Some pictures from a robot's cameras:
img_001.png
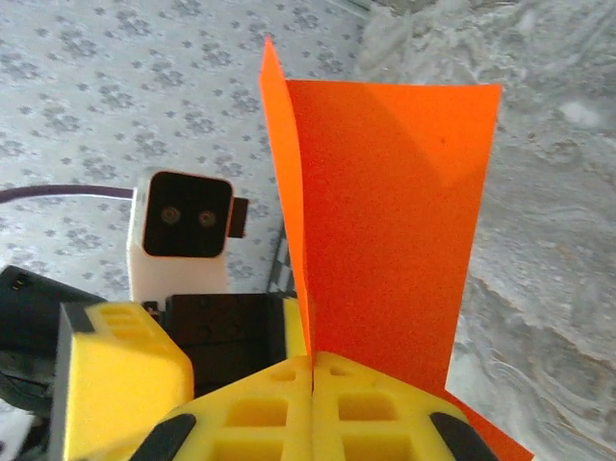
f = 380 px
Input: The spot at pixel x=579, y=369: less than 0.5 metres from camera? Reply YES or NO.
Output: YES
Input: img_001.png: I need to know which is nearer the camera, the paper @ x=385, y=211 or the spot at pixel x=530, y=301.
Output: The paper @ x=385, y=211
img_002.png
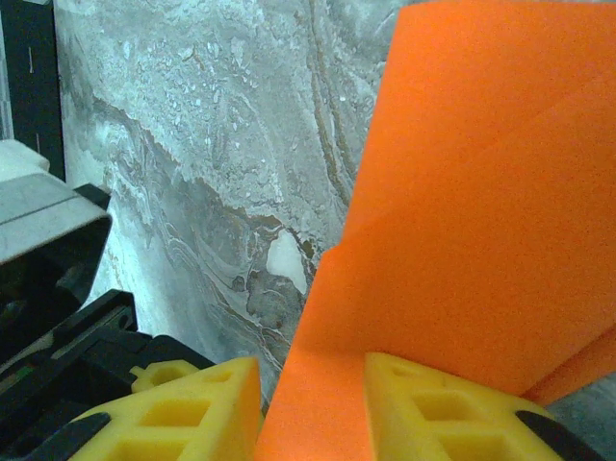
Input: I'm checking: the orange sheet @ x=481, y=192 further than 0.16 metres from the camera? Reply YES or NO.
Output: NO
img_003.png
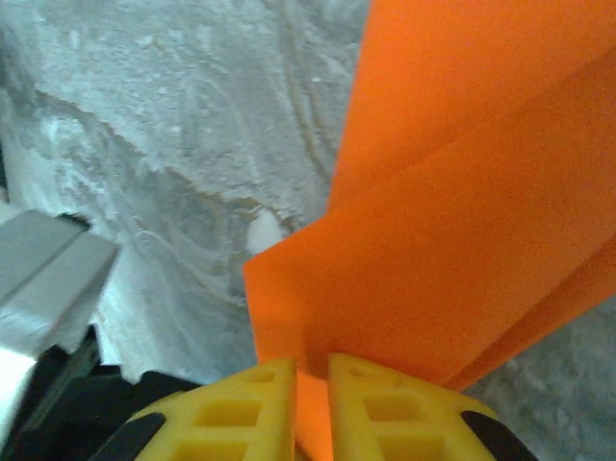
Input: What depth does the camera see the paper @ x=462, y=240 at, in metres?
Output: 0.078 metres
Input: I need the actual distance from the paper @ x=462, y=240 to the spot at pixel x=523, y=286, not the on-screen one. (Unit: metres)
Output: 0.014 metres
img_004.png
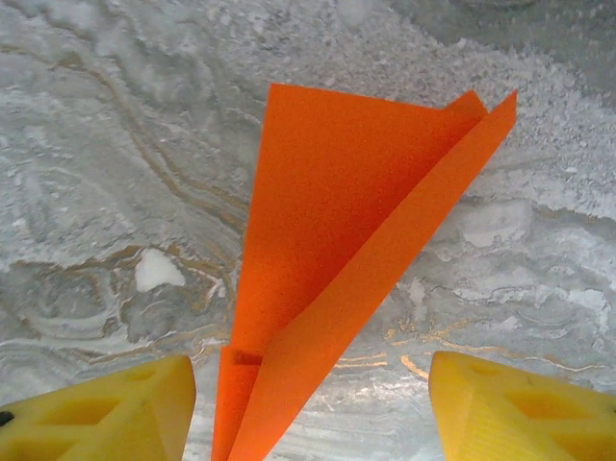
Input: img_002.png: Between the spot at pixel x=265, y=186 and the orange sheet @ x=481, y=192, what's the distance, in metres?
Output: 0.075 metres
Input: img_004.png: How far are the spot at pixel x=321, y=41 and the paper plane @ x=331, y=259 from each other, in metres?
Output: 0.080 metres
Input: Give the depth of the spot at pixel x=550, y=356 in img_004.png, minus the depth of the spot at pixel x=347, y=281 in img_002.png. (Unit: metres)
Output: 0.045 metres
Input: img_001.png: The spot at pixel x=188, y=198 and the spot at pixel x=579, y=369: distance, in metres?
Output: 0.238 metres
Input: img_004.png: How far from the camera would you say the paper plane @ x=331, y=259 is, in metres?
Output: 0.144 metres
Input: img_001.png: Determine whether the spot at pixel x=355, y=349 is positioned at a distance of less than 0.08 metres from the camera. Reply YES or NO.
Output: NO
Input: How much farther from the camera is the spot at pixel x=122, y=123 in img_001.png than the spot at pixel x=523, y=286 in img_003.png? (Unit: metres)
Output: 0.521 metres
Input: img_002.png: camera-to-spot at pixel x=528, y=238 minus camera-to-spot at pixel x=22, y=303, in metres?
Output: -0.027 metres
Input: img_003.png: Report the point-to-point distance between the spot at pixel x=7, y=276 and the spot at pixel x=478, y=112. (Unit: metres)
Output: 0.102 metres
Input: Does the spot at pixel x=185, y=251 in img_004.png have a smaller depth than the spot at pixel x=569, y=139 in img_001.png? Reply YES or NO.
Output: YES
